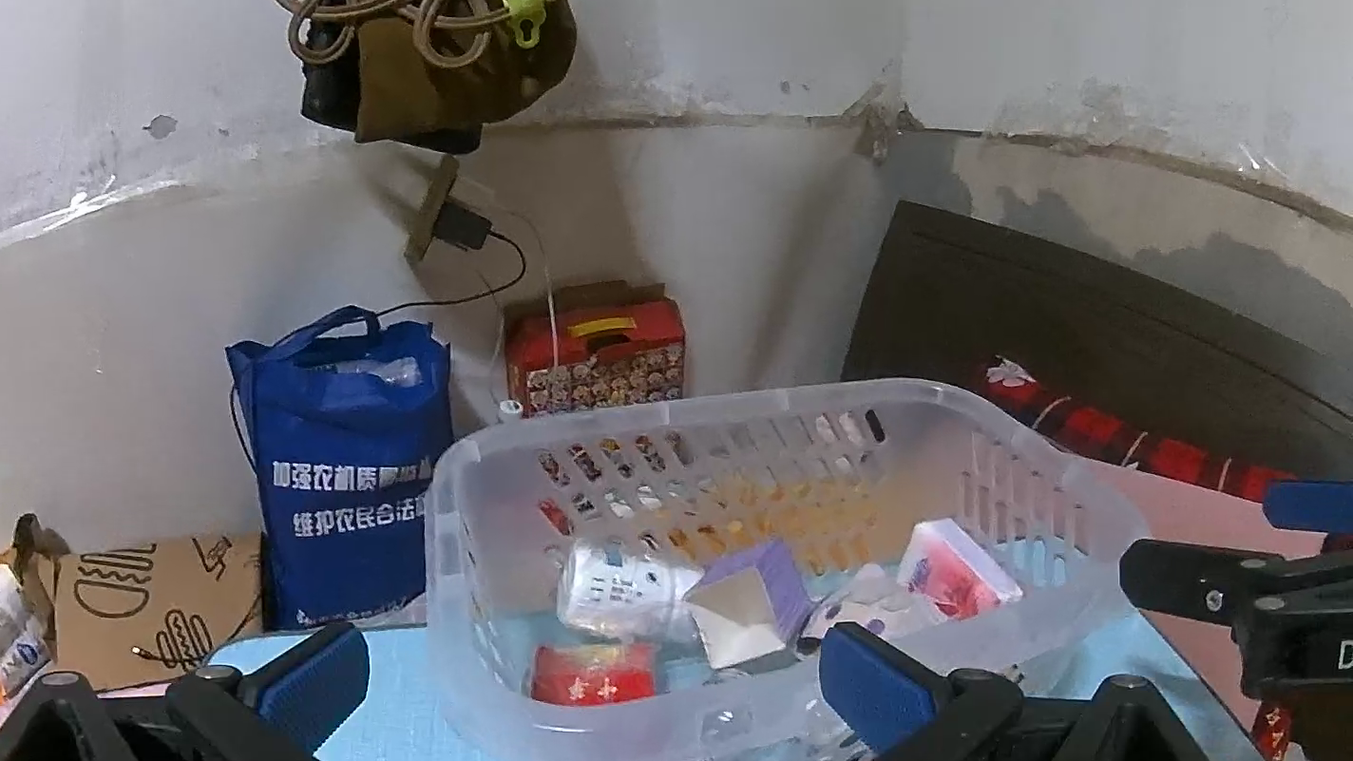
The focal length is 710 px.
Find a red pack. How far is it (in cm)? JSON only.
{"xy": [593, 671], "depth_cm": 31.9}
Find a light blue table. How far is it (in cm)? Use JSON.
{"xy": [421, 753], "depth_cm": 31.6}
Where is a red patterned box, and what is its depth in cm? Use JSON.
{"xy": [602, 353], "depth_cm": 98.6}
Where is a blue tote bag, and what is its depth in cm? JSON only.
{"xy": [345, 478], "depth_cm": 77.4}
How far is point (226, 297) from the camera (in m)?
0.762
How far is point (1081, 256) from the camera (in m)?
0.846
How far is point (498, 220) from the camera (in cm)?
87.9
